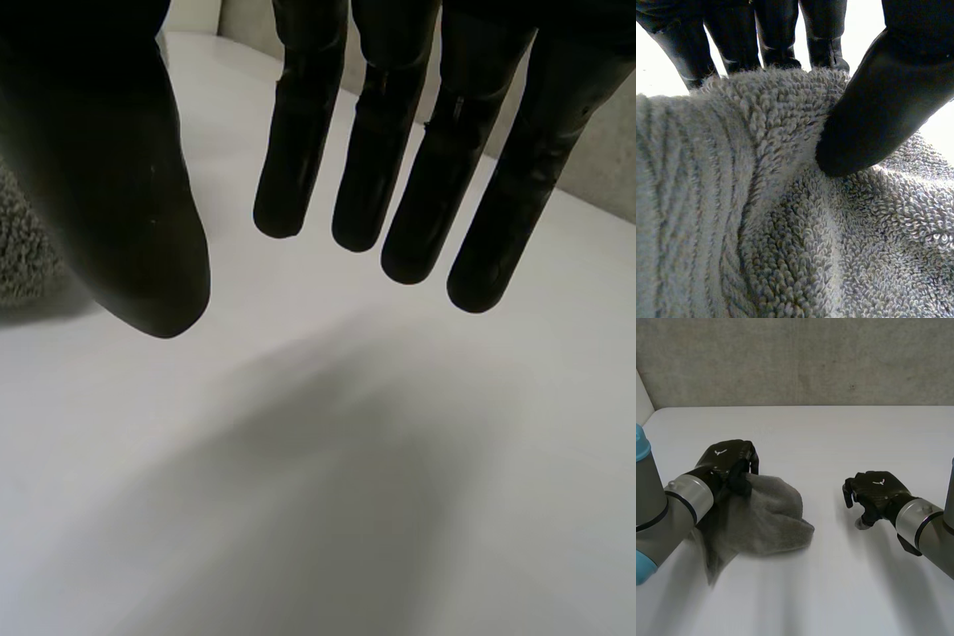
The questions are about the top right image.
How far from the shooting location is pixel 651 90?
0.575m

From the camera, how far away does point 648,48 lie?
1.820 ft

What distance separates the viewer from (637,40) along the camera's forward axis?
544mm

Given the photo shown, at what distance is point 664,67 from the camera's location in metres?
0.575

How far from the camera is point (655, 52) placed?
56.1 centimetres

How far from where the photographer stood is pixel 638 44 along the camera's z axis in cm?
54.6
